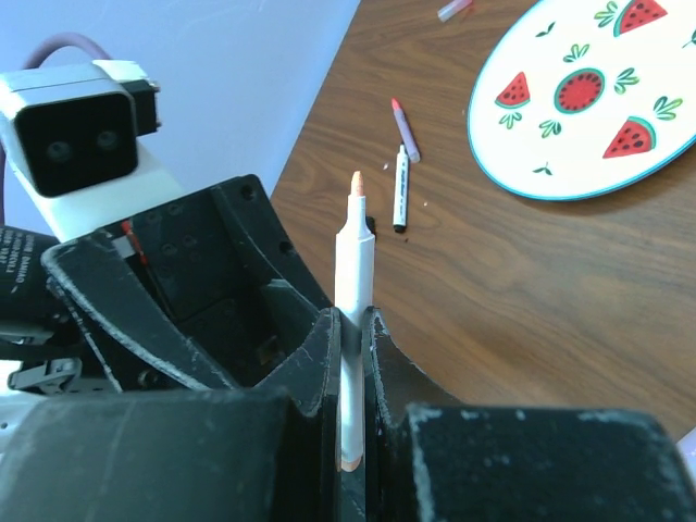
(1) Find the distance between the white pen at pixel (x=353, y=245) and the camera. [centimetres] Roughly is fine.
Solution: 14 centimetres
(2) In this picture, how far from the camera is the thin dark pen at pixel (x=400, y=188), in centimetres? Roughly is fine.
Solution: 47 centimetres
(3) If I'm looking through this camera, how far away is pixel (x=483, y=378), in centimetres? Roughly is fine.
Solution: 36 centimetres
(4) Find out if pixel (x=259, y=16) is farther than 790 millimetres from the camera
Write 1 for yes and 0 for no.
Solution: 0
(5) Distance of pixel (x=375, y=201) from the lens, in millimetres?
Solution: 510 millimetres
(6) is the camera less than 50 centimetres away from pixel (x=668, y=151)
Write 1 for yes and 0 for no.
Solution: 1
